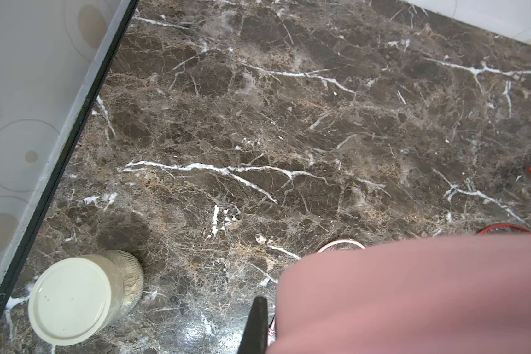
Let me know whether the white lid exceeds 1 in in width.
yes

